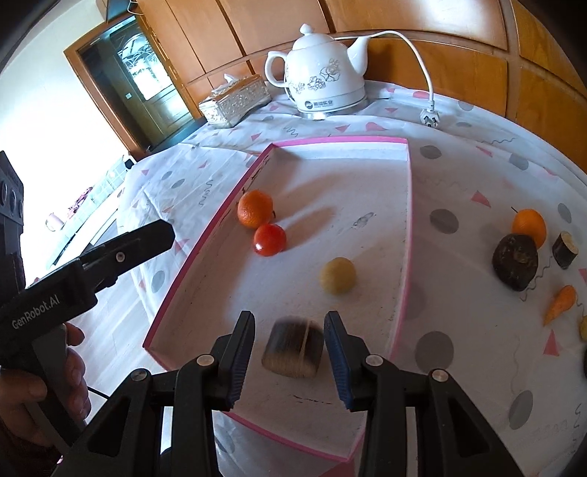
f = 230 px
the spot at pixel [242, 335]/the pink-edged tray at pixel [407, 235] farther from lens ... The pink-edged tray at pixel [407, 235].
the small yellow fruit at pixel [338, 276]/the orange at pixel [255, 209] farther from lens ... The orange.
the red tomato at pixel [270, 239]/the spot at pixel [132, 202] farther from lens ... The spot at pixel [132, 202].
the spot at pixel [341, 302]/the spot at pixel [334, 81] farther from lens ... The spot at pixel [334, 81].
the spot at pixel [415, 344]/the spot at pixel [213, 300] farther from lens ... The spot at pixel [213, 300].
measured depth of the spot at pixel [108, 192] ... 161.3 cm.
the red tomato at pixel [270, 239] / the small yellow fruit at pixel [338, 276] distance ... 7.0 cm.
